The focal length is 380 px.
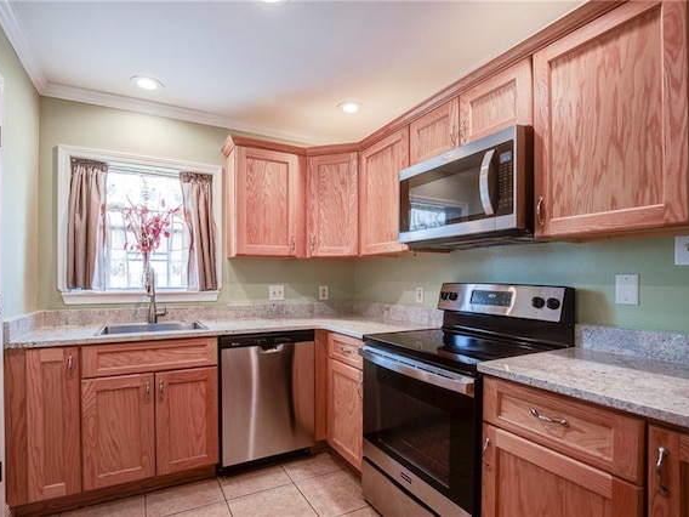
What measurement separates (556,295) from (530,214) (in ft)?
1.38

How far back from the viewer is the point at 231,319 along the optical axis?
2.84 metres

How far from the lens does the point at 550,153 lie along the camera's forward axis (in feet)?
5.06

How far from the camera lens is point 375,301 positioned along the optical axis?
312 cm

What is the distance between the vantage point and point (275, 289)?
3096 millimetres

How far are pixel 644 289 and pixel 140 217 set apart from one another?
287 centimetres

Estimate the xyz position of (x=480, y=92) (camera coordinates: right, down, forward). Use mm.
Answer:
(641, -781, 1822)

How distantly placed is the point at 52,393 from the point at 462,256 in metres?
2.36

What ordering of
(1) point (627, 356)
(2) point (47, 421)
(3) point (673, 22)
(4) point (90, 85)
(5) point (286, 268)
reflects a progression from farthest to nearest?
1. (5) point (286, 268)
2. (4) point (90, 85)
3. (2) point (47, 421)
4. (1) point (627, 356)
5. (3) point (673, 22)

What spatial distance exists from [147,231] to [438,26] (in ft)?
7.15

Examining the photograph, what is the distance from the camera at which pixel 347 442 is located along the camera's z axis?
90.8 inches

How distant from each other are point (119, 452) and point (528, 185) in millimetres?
2444

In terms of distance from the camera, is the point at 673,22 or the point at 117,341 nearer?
the point at 673,22

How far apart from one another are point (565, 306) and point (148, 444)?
7.44ft

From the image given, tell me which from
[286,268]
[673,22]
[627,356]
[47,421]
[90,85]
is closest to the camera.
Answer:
[673,22]

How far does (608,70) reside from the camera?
137 cm

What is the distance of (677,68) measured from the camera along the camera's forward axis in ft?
3.92

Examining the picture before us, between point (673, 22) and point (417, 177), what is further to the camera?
point (417, 177)

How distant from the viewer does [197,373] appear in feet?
7.31

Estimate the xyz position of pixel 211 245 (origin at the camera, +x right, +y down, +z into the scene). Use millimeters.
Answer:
(-1001, -97, 2845)

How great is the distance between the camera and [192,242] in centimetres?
282

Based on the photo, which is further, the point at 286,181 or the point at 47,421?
the point at 286,181

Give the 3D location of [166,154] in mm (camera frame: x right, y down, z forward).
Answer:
(-1292, -754, 2738)
